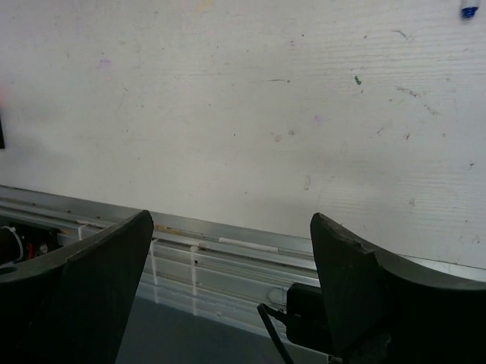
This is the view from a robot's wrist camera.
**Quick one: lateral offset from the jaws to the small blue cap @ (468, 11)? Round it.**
17 cm to the right, more or less.

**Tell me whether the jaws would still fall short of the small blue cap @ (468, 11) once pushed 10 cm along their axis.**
Yes

